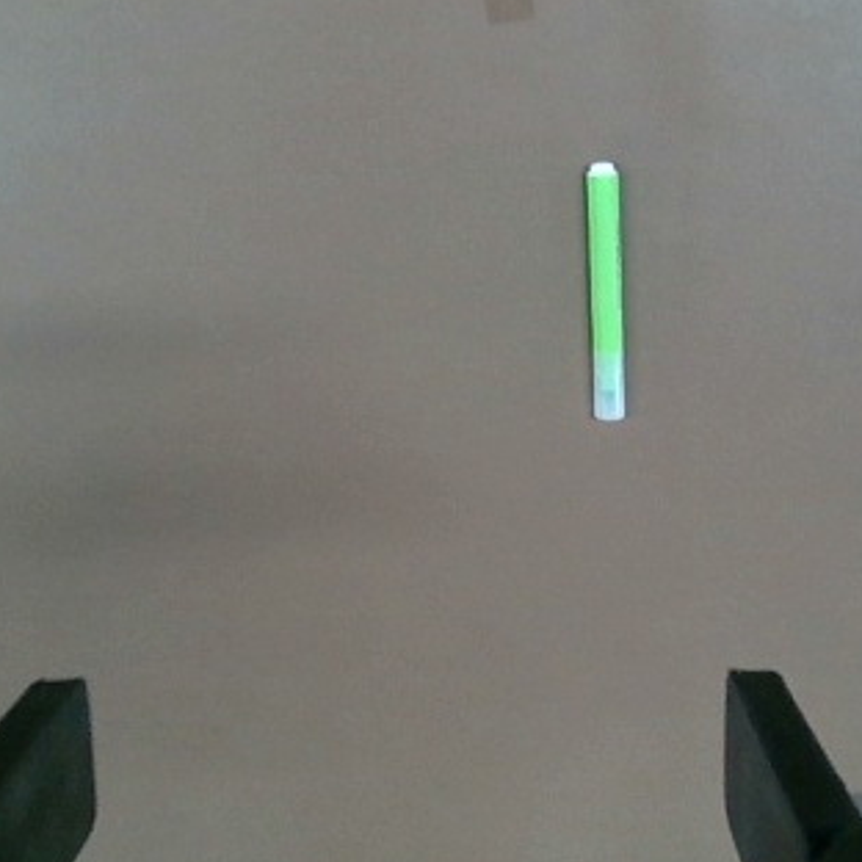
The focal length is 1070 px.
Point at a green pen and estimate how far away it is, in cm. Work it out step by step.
Position in the image: (603, 178)
Endpoints: (602, 161), (609, 421)
Apparent size = sqrt((609 - 602)**2 + (421 - 161)**2) = 260 px
Physical size ~ 13.5 cm
Depth = focal length * physical size / apparent size = 1070 * 13.5 / 260 = 55.6 cm
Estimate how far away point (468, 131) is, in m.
0.544
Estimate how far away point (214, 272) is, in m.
0.555
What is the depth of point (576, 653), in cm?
58.0
